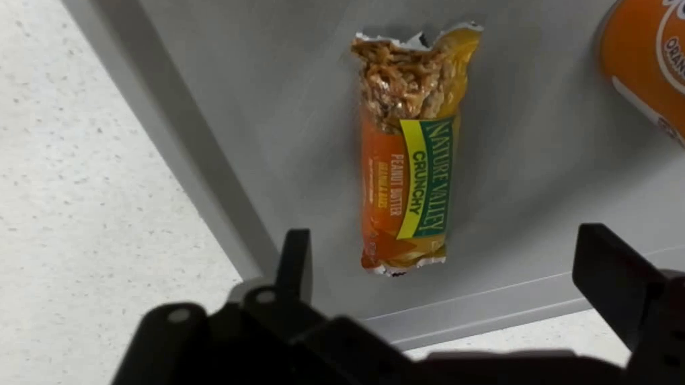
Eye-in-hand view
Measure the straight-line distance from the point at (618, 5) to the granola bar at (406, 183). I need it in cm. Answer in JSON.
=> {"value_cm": 11.1}
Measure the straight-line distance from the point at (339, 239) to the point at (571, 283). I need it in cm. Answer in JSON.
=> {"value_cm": 14.4}
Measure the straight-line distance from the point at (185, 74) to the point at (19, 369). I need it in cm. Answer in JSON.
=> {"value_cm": 25.9}
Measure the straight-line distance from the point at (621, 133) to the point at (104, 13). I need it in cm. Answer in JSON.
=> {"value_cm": 23.3}
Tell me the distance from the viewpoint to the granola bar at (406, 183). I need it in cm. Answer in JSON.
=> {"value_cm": 21.5}
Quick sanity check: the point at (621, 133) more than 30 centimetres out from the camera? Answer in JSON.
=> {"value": false}
